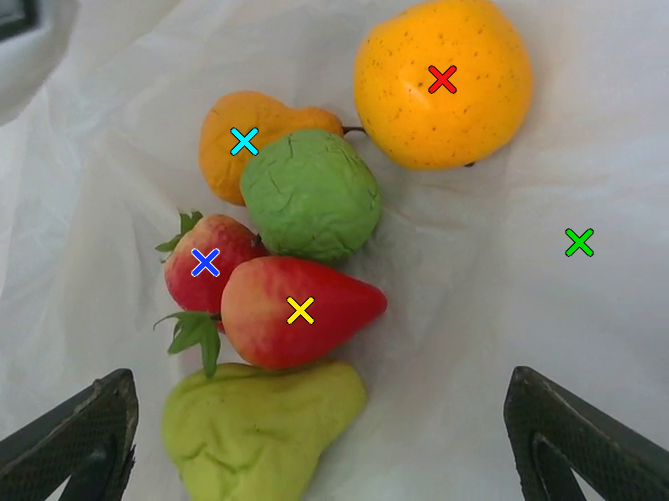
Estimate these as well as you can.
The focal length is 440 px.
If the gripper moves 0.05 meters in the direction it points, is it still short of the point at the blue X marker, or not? Yes.
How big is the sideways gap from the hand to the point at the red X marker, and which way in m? Right 0.047 meters.
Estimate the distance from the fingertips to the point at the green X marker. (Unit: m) 0.142 meters.
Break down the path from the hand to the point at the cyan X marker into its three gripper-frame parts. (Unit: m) Left 0.041 meters; up 0.012 meters; forward 0.165 meters.
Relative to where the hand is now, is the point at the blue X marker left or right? Left.
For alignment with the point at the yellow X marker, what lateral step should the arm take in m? Left 0.008 meters.
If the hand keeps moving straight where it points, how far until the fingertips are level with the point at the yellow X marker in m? 0.080 meters.
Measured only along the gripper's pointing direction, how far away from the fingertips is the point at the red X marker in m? 0.110 meters.
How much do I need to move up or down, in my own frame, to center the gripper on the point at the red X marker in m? Up 0.051 meters.
